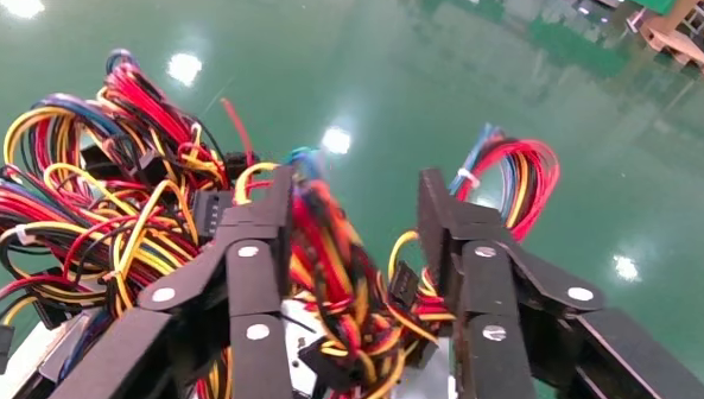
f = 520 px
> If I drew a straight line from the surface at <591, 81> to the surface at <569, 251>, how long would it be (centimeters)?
196.4 cm
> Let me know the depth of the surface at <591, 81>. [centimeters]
369.3 cm
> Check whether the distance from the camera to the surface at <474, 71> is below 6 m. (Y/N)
Y
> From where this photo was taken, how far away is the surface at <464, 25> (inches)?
137.4 in
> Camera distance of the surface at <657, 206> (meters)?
2.798 m
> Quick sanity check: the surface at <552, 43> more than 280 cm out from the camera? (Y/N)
Y
